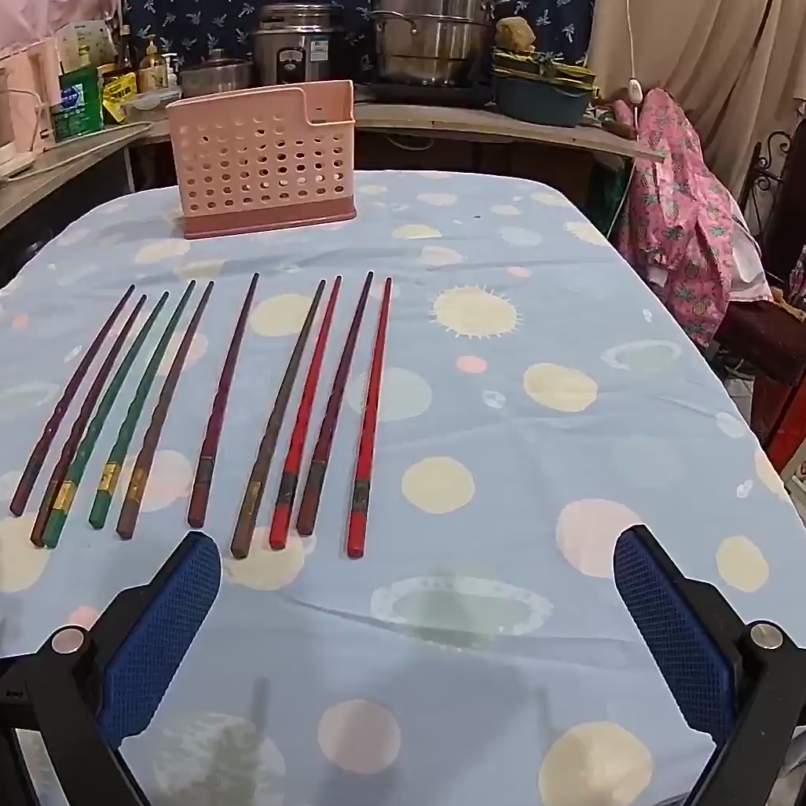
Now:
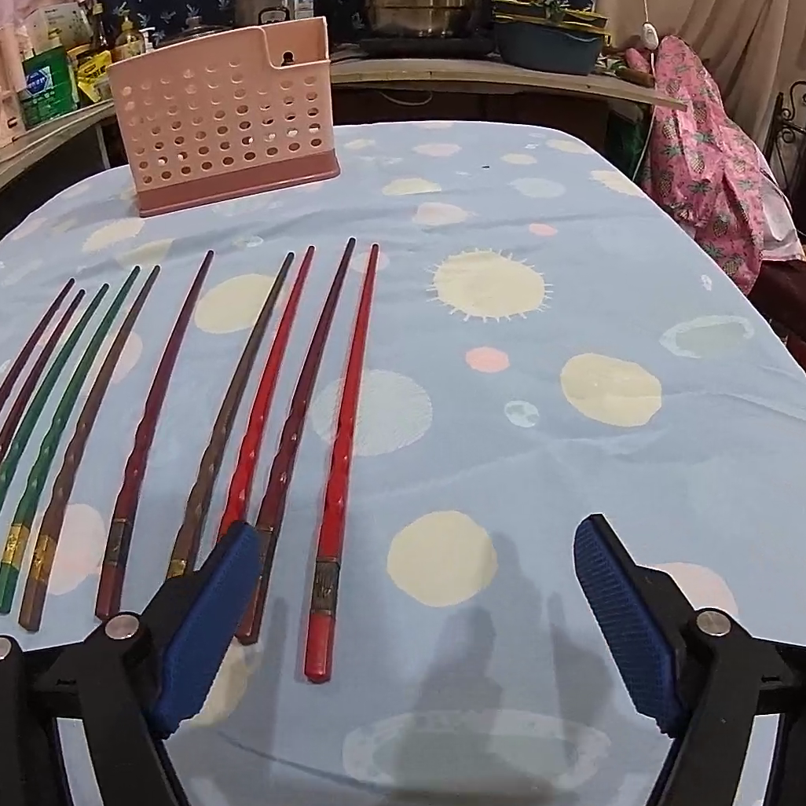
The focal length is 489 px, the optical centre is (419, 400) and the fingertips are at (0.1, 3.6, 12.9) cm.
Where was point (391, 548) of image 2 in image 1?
[404, 477]
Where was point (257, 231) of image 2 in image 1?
[295, 260]
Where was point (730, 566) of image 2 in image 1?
[642, 504]
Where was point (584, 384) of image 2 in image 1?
[540, 383]
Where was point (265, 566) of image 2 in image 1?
[317, 486]
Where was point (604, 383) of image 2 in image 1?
[555, 383]
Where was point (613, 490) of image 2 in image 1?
[557, 451]
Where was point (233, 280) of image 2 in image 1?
[278, 298]
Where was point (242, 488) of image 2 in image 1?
[300, 437]
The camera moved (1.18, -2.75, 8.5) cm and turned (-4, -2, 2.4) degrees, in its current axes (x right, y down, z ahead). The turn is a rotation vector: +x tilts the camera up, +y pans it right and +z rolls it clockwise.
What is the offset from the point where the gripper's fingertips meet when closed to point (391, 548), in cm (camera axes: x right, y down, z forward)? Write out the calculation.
Match in image 1: (404, 477)
Lens distortion: small
Corrected for the turn = (404, 477) rotated by (4, 2, -2.4) degrees = (424, 443)
Disparity in y = 443 - 548 = -105 px
Pixels from centre = 443 - 400 = 43 px
Depth = (focal length * move down - pixels from centre * move ahead) / disparity = (489 * (-2.75) - 43 * 8.5) / (-105) = (-1344.75 - 365.5) / (-105) = -1710.25 / (-105) = 16.3 cm
Right of the camera ~ -1.0 cm
Down from the camera ~ 5.1 cm
From the fingertips = (right, down, depth) - fingertips = (-1.0, 5.1, 16.3) - (0.1, 3.6, 12.9) = (-1.1, 1.5, 3.4) cm
Between the fingers? no
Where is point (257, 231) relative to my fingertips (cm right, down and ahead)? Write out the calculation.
Match in image 1: (295, 260)
Lens distortion: too large to triangulate
Depth ~ 31.0 cm
Right of the camera ~ -11.2 cm
Down from the camera ~ -11.7 cm
From the fingertips = (right, down, depth) - fingertips = (-11.2, -11.7, 31.0) - (0.1, 3.6, 12.9) = (-11.3, -15.3, 18.1) cm
Between the fingers? no
